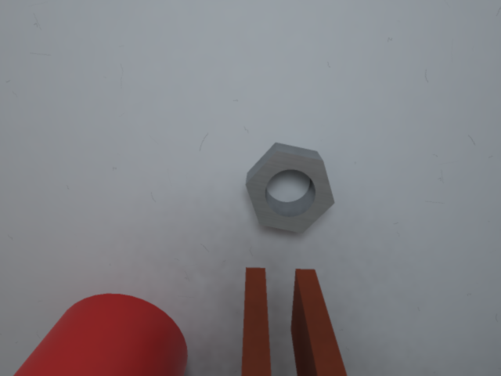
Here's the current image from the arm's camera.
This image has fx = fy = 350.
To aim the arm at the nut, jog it 1.4 centimeters right and 0.2 centimeters up.
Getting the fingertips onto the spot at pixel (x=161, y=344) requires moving 6.0 centimeters left, 7.8 centimeters down and 6.3 centimeters forward.
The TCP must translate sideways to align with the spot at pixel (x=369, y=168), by 5.3 centimeters right.
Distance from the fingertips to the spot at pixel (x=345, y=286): 10.8 centimeters.
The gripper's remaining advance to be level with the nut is 7.1 centimeters.
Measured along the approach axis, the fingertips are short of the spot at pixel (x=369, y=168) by 8.3 centimeters.
